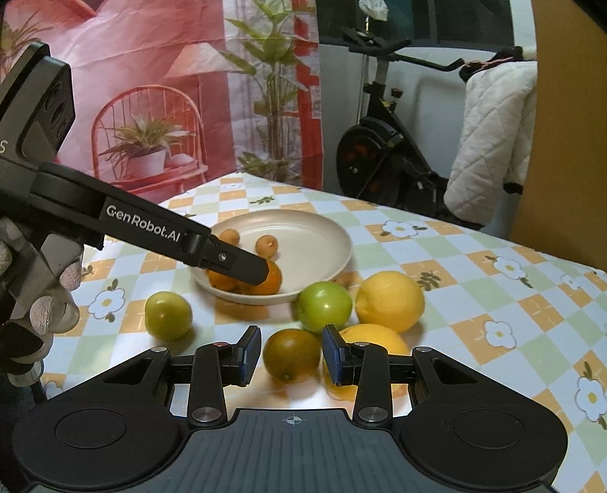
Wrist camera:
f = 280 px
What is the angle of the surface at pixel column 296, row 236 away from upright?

85 degrees

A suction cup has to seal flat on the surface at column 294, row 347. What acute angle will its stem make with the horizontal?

72 degrees

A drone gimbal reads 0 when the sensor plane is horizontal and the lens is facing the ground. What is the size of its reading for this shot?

59 degrees

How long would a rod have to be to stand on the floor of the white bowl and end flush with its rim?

0.02m

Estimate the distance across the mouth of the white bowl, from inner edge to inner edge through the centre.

0.19m

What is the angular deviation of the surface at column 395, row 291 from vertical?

75 degrees

